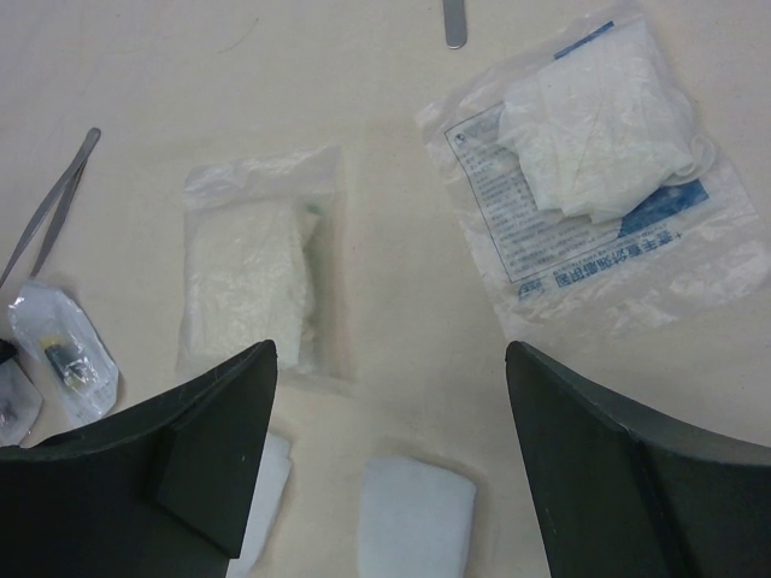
### Looking down from my wrist, is the bagged gauze at (598, 125) off to my left? (yes/no)
no

### Would the hand remain short of the small white packet at (54, 331) following a 13 cm forward move along its axis? (yes/no)
no

### Is the bagged gauze at (598, 125) beyond where the jaws end up after a 5 cm advance along their pointing direction? (yes/no)
yes

